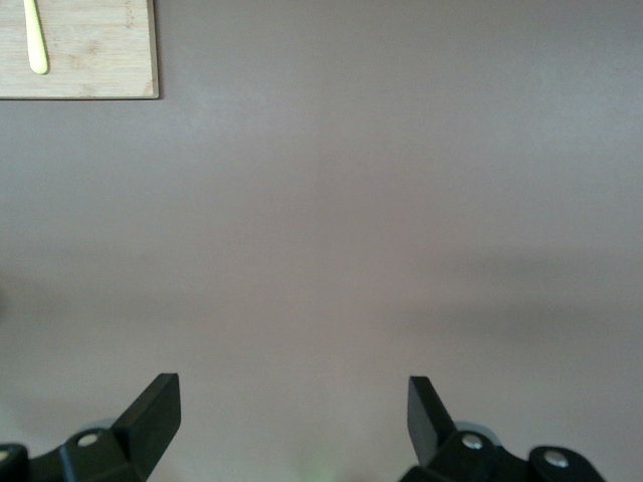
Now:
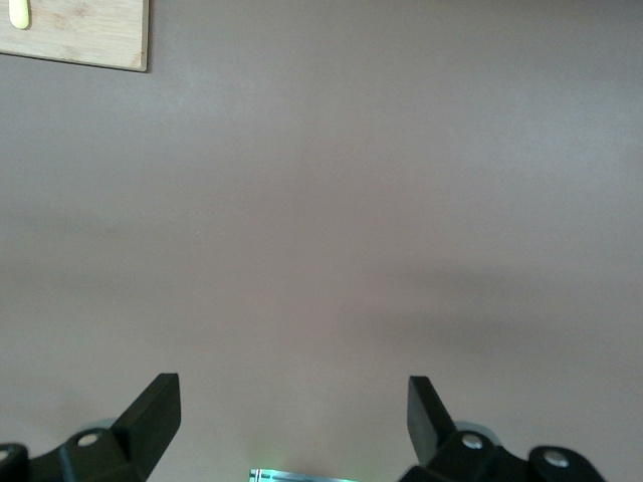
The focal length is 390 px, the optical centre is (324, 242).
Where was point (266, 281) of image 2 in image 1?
[297, 293]
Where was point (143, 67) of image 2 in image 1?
[155, 94]
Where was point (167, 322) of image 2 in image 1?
[203, 343]
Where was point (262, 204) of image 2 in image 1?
[285, 216]
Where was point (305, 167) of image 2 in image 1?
[324, 173]
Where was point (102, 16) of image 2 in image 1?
[113, 50]
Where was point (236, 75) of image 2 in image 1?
[246, 90]
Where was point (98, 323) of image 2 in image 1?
[139, 349]
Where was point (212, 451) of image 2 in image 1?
[260, 468]
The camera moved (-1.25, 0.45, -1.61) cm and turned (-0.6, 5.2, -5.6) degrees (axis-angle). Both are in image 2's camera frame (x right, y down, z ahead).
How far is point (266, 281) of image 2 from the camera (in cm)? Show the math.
Match in image 1: (297, 293)
Lens distortion: small
Corrected for the turn = (297, 293) rotated by (0.6, -5.2, 5.6) degrees = (257, 285)
Disparity in x = 257 - 266 = -9 px, too small to triangulate
Depth ≈ 60.8 cm
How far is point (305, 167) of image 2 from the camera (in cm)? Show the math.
Match in image 1: (324, 173)
Lens distortion: small
Corrected for the turn = (324, 173) rotated by (0.6, -5.2, 5.6) degrees = (296, 167)
Disparity in x = 296 - 305 = -9 px, too small to triangulate
Depth ≈ 56.9 cm
